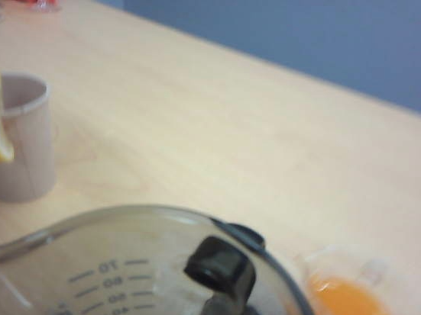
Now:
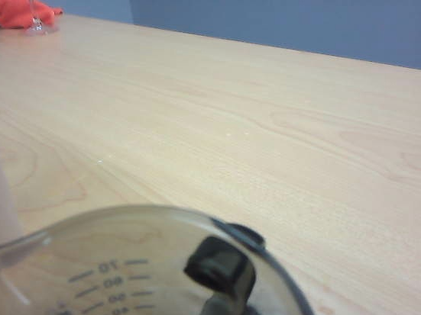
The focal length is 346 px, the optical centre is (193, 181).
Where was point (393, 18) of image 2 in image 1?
[360, 30]
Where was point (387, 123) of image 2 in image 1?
[310, 129]
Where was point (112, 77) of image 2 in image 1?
[111, 65]
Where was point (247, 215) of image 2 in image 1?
[203, 181]
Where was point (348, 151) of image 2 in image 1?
[277, 146]
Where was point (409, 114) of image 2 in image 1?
[326, 125]
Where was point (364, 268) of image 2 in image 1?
[266, 216]
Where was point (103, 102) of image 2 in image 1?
[105, 87]
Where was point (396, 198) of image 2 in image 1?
[297, 180]
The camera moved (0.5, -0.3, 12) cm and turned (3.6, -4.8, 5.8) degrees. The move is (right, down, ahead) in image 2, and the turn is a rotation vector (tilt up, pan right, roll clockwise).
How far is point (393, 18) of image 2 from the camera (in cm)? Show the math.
Same point in image 1: (360, 30)
Lens distortion: small
With the camera's turn undone = (360, 30) rotated by (-3.6, 4.8, -5.8) degrees = (376, 32)
Shift in x = 376 − 393 = -17 px
Pixels from centre = 376 − 193 = 183 px
Depth = (focal length × move right − pixels from centre × move ahead) / shift = (346 × 0.5 − 183 × 12) / (-17) = (173 − 2196) / (-17) = -2023 / (-17) = 119.0 cm
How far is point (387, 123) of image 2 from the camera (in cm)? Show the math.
Same point in image 1: (310, 129)
Lens distortion: small
With the camera's turn undone = (310, 129) rotated by (-3.6, 4.8, -5.8) degrees = (337, 136)
Shift in x = 337 − 387 = -50 px
Pixels from centre = 337 − 193 = 144 px
Depth = (focal length × move right − pixels from centre × move ahead) / shift = (346 × 0.5 − 144 × 12) / (-50) = (173 − 1728) / (-50) = -1555 / (-50) = 31.1 cm
